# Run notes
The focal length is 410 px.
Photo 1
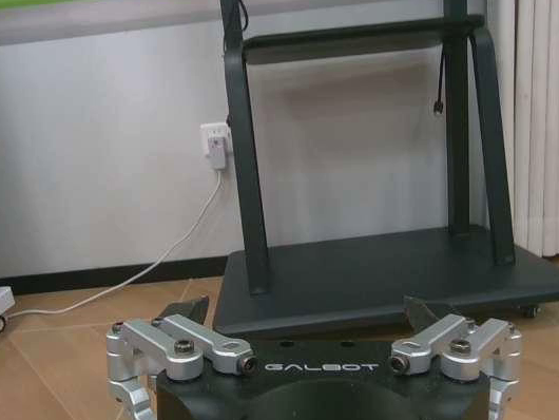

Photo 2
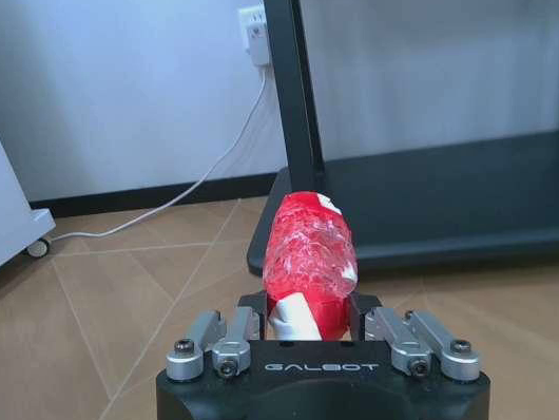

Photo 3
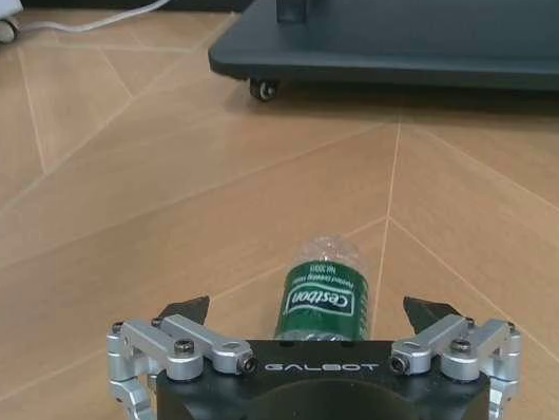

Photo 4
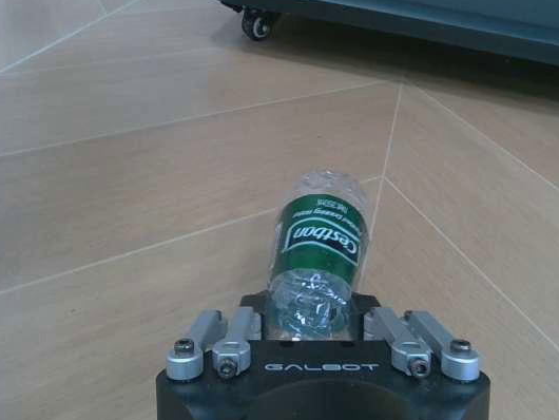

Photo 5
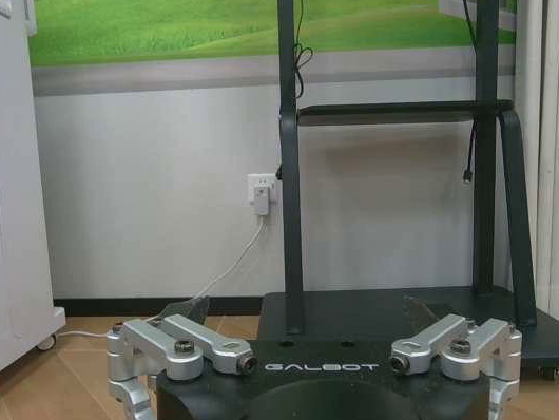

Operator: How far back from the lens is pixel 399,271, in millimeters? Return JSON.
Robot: {"value_mm": 1246}
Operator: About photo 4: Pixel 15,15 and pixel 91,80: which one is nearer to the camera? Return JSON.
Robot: {"value": "pixel 91,80"}
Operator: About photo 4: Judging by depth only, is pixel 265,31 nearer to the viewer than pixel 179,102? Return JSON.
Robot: {"value": false}
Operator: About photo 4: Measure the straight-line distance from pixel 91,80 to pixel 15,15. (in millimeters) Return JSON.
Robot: {"value_mm": 206}
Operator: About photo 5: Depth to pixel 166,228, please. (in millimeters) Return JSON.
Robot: {"value_mm": 1276}
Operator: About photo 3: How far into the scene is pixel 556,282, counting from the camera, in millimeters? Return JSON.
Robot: {"value_mm": 324}
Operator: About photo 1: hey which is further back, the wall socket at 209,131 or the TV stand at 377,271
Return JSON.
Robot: {"value": "wall socket"}
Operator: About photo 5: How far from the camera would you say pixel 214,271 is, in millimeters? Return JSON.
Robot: {"value_mm": 1282}
